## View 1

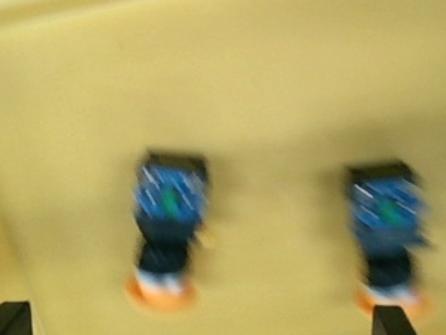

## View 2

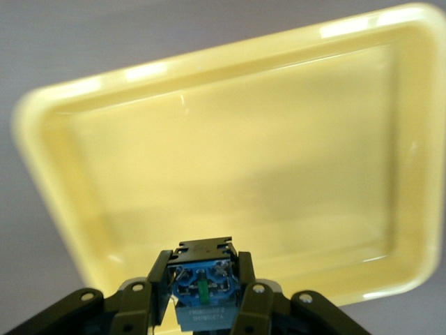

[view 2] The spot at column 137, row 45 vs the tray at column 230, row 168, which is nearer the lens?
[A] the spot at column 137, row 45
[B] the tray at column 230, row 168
[A]
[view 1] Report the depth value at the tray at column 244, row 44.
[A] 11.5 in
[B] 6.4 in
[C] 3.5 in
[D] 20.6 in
[A]
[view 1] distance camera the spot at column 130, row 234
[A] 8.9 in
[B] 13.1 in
[B]
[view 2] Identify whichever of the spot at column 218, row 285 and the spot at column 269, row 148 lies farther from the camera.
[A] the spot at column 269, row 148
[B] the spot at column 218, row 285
[A]
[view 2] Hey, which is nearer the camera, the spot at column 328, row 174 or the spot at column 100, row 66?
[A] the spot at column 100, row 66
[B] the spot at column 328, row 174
[A]
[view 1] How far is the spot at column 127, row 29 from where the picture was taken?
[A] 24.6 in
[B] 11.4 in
[B]
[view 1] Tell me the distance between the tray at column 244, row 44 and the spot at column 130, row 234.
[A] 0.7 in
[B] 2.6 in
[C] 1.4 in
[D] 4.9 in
[D]
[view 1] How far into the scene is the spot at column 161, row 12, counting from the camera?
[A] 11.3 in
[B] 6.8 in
[A]
